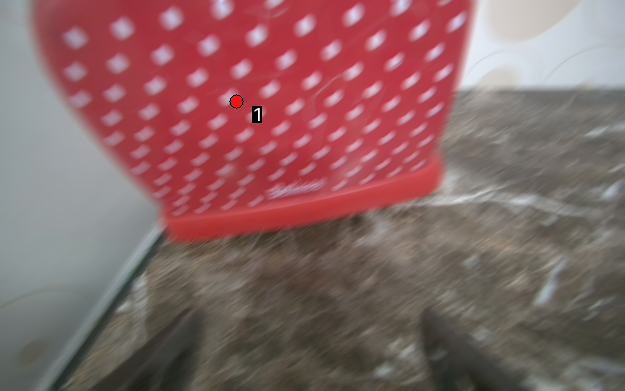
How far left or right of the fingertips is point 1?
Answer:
Best guess: 4.1 cm left.
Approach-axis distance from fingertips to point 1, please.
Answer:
7.1 cm in the pointing direction.
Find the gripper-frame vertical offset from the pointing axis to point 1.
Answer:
A correction of 7.7 cm up.
